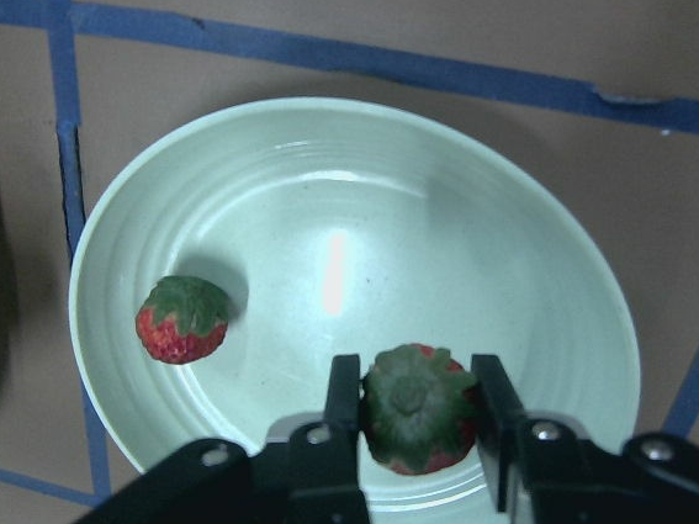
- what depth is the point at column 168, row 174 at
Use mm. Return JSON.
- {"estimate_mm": 187}
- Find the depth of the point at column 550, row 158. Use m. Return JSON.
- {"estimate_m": 0.177}
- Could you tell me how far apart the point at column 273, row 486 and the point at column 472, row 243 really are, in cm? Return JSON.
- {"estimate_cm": 10.9}
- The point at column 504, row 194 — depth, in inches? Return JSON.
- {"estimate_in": 6.5}
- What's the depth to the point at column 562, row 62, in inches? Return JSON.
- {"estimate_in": 6.5}
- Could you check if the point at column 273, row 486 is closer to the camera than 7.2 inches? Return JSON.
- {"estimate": true}
